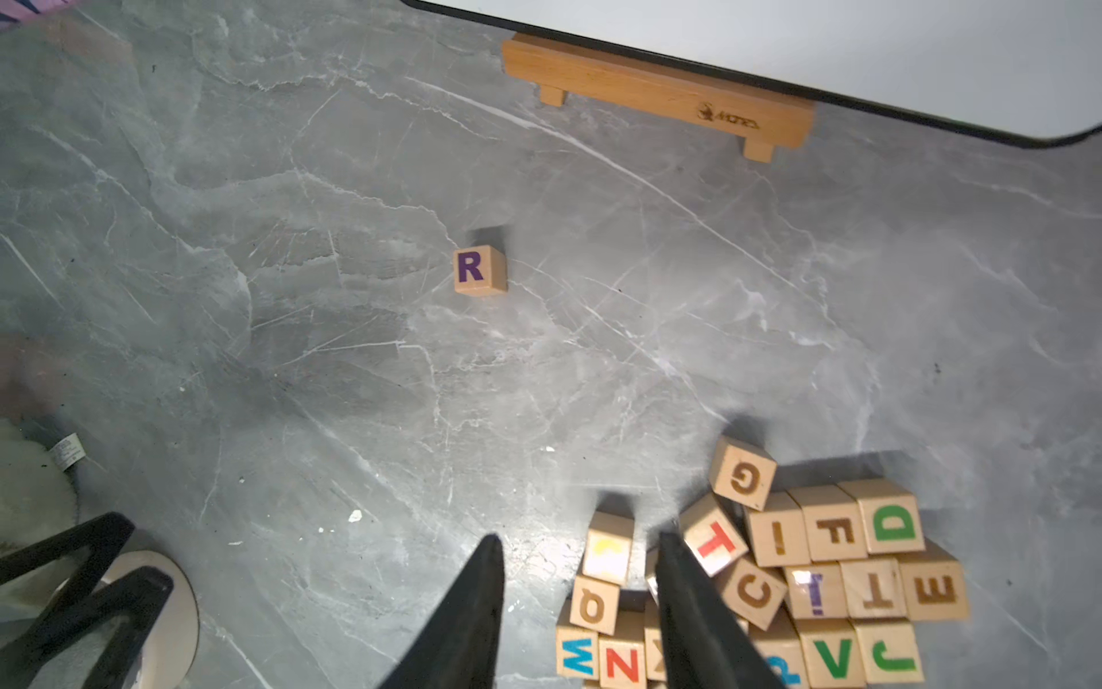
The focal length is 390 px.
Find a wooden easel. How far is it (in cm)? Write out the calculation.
Pixel: (771, 118)
Edges: (504, 64), (806, 136)
Apparent span = √((806 − 504)² + (136 − 64)²) = 310 px
Actual span ≈ 18.6 cm
Distance = focal length × actual span / apparent span = 390 × 18.6 / 310 = 23.4 cm
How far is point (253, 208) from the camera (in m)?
0.36
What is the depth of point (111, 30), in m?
0.41
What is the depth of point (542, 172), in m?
0.30
